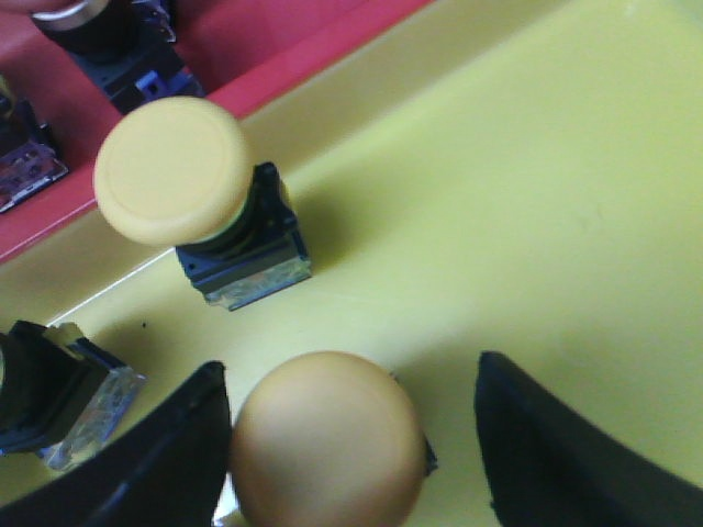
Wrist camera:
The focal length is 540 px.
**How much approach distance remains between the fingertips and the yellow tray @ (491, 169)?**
around 4.0 inches

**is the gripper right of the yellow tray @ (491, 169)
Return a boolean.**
false

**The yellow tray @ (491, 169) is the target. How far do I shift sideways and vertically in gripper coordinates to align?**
right by 2.0 inches, up by 1.1 inches

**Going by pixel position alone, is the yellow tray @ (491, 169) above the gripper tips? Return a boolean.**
true

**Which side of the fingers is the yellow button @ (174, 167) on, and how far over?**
left by 1.7 inches

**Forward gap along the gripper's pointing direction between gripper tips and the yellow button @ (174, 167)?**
around 1.1 inches

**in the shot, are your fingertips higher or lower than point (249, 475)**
higher

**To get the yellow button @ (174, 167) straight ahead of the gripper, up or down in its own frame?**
up

